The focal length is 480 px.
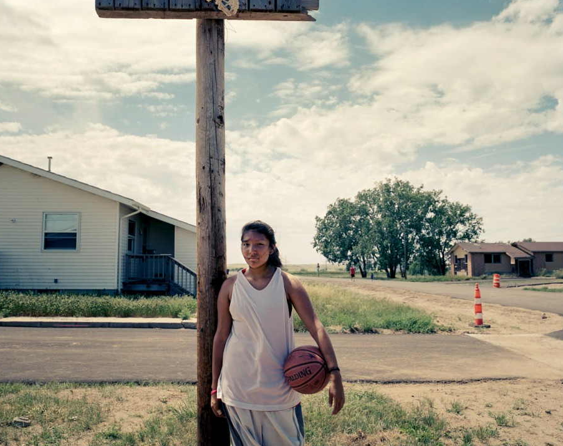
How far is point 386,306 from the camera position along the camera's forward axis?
15996 millimetres

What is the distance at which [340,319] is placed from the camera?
1300 centimetres

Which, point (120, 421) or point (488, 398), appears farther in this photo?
point (488, 398)

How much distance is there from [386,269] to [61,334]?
5992 cm

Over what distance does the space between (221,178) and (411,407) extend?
3.85 m

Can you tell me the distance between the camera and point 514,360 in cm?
861

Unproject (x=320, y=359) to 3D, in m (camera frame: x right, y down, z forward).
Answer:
(0.24, 0.84, 2.95)

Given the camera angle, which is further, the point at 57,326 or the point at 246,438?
the point at 57,326

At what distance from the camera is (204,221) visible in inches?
138

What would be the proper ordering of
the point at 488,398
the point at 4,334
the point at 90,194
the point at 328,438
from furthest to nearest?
the point at 90,194 > the point at 4,334 > the point at 488,398 > the point at 328,438

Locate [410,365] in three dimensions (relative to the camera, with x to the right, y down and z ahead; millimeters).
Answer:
(2214, 2451, 8229)

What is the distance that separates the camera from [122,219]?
759 inches

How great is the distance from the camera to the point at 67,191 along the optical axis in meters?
18.8

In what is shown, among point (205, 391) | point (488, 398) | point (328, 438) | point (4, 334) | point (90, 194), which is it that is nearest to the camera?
point (205, 391)

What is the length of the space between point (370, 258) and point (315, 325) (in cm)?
6799

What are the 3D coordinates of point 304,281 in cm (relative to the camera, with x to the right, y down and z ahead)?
(171, 436, 3560)

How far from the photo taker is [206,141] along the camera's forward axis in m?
3.57

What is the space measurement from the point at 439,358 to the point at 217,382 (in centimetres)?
677

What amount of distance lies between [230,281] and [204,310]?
46 cm

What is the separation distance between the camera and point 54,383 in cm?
652

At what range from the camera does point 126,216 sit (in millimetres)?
19121

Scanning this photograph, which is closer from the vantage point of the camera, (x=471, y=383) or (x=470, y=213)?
(x=471, y=383)

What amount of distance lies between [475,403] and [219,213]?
4.48 m
